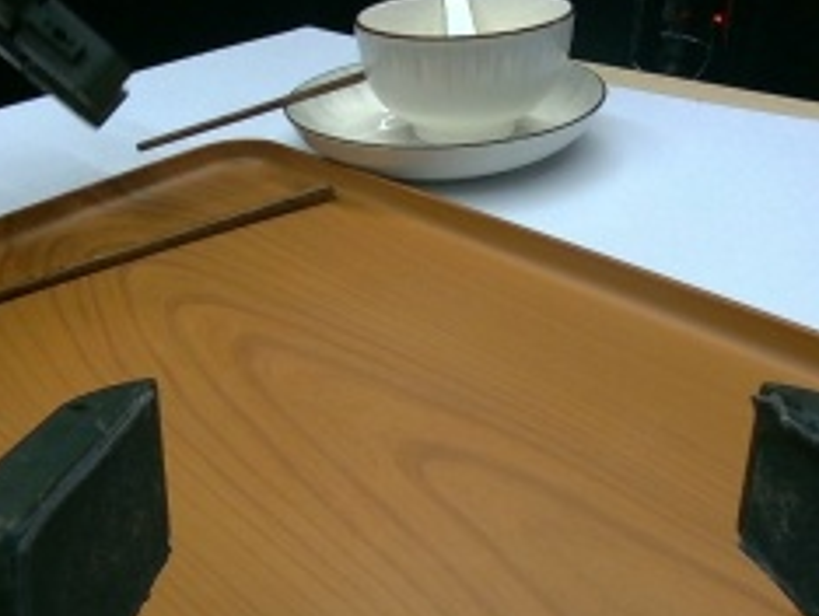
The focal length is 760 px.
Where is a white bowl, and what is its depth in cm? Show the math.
Location: (456, 85)
Endpoints: (365, 66), (565, 66)
Span in pixels = 565 - 365 = 200 px
Actual span: about 10.4 cm
Distance from the camera = focal length * actual span / span in pixels = 760 * 10.4 / 200 = 39.5 cm
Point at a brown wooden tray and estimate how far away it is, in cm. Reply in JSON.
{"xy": [463, 610], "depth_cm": 18.2}
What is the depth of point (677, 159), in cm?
41.0
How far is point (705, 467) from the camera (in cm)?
21.5
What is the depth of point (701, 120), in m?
0.458
